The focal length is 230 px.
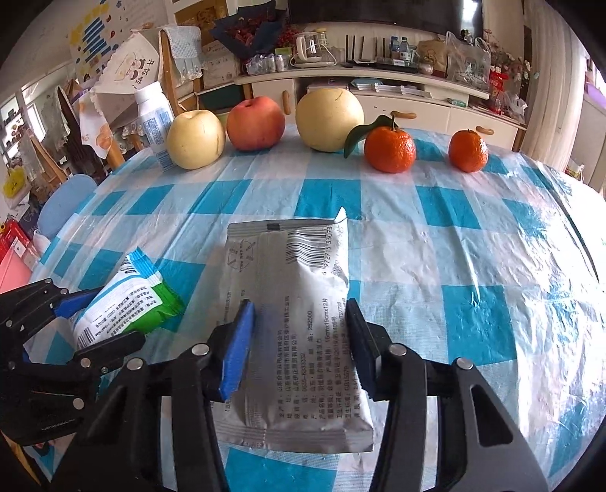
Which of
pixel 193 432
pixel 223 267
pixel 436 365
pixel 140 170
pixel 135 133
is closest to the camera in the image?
pixel 193 432

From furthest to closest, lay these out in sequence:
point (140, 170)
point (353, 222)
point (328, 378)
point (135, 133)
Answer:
point (135, 133) → point (140, 170) → point (353, 222) → point (328, 378)

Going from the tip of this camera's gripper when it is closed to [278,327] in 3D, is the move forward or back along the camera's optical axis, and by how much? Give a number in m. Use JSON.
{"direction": "back", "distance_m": 0.026}

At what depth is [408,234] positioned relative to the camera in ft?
0.532

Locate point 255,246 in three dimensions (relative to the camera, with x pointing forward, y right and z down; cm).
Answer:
(14.5, -2.8, 0.0)

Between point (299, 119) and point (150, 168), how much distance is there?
26.1cm

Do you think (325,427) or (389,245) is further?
(389,245)

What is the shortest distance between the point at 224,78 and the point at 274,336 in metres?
1.540

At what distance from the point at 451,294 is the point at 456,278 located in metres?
0.014

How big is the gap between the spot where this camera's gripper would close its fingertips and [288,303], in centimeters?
2.3

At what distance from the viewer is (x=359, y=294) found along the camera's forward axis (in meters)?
0.136

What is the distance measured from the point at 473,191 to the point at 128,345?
0.325 meters

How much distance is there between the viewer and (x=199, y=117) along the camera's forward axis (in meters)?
0.231

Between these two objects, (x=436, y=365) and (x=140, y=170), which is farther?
(x=140, y=170)

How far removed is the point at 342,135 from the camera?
0.751 feet

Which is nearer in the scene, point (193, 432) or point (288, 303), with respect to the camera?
point (193, 432)

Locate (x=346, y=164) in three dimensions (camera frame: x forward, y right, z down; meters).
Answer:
(0.235, 0.050, -0.088)

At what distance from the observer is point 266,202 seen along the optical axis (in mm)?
206

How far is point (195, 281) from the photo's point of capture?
15.6cm

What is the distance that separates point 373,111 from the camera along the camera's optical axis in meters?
1.032

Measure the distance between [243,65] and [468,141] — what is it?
1.369 m

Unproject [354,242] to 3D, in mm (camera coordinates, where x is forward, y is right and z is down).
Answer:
(164, 40, -3)

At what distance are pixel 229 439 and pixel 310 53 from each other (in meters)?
1.401

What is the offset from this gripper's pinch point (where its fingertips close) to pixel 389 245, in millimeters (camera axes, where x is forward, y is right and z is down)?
(29, 64, -38)

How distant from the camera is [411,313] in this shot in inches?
4.83

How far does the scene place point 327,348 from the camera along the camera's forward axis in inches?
3.71

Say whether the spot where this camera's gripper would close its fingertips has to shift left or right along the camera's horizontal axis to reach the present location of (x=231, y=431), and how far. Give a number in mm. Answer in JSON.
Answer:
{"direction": "left", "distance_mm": 33}
